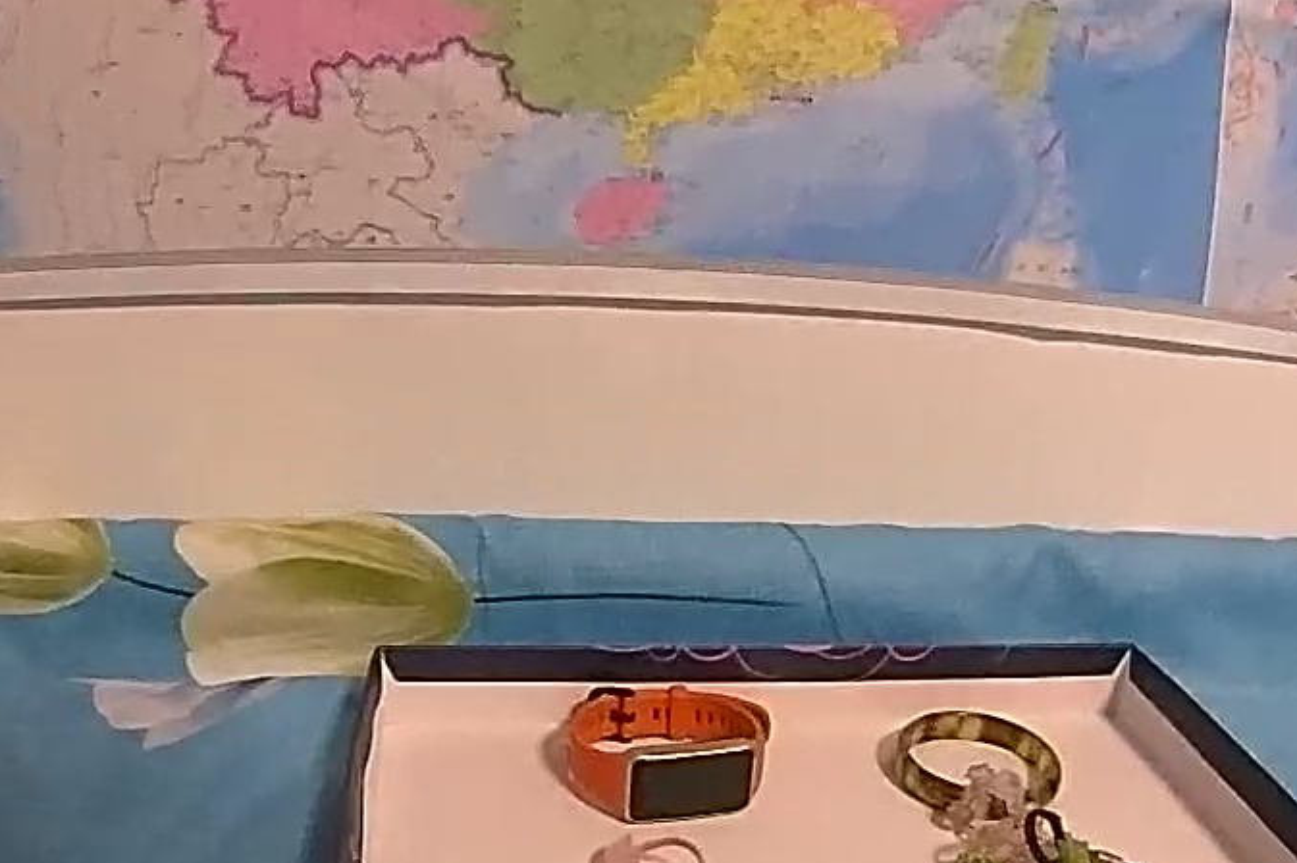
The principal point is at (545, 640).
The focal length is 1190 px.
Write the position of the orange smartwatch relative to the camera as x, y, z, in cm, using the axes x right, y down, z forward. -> 2.5, 5.0, 36.3
